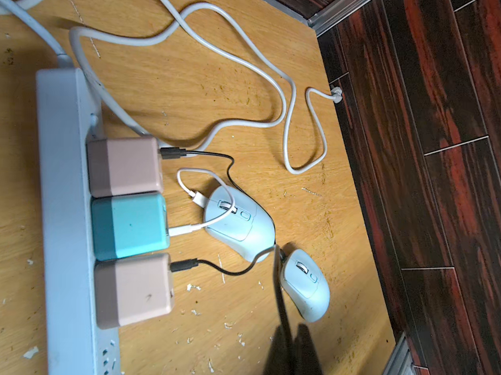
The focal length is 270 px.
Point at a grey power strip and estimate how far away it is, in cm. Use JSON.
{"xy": [64, 191], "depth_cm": 17.4}
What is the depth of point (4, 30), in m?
0.203
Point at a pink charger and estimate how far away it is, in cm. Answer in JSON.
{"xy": [134, 290], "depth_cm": 18.1}
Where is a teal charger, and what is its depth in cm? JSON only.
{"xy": [128, 226], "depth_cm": 18.5}
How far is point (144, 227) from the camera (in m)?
0.189
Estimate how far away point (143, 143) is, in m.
0.201
